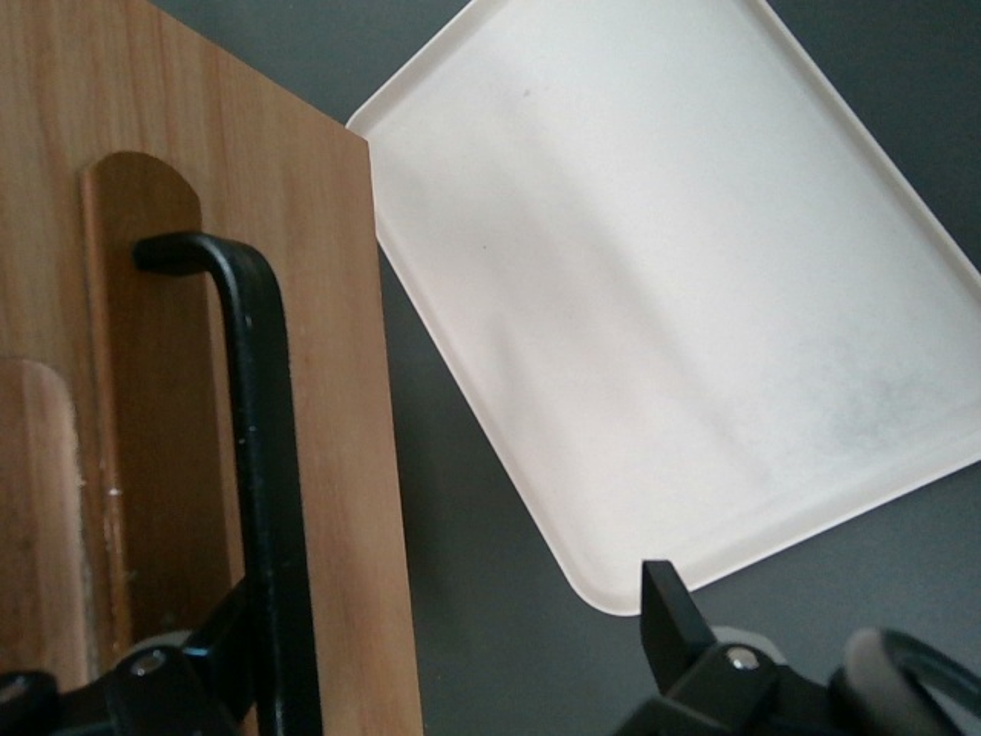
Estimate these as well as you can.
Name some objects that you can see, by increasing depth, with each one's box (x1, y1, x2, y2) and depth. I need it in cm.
wooden cabinet door: [0, 0, 422, 734], 14.3 cm
white plastic tray: [349, 0, 981, 613], 34.4 cm

